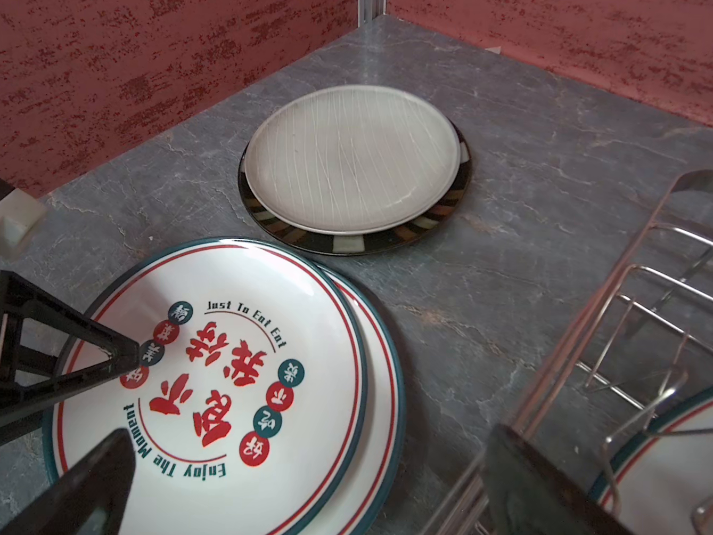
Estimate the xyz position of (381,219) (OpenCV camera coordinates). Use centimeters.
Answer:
(1.9, -4.0, 31.2)

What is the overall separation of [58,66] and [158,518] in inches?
17.51

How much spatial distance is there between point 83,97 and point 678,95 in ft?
2.222

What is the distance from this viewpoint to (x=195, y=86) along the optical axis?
0.481 meters

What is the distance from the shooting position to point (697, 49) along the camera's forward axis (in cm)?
39.8

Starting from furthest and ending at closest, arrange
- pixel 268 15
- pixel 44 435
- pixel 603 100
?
pixel 268 15
pixel 603 100
pixel 44 435

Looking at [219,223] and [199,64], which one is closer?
[219,223]

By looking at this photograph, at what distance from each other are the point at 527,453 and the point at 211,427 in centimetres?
19.6

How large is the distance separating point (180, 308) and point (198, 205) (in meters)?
0.140

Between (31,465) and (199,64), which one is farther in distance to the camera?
(199,64)

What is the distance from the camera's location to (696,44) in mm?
395

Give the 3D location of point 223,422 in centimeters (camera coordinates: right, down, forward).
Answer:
(-8.7, 9.3, 22.7)

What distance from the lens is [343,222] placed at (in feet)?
1.029

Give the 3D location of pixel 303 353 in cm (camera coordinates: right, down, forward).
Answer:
(-3.9, 5.5, 25.1)

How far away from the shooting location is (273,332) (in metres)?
0.257

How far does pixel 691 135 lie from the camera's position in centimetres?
39.6

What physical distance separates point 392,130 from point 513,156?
0.124 metres

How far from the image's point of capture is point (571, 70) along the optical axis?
1.590 feet

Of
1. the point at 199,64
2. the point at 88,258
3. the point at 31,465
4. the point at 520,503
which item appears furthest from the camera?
the point at 199,64

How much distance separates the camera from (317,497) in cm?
20.2

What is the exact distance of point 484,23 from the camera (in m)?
0.521

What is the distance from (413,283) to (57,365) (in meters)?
0.259

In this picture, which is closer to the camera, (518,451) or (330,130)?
(518,451)
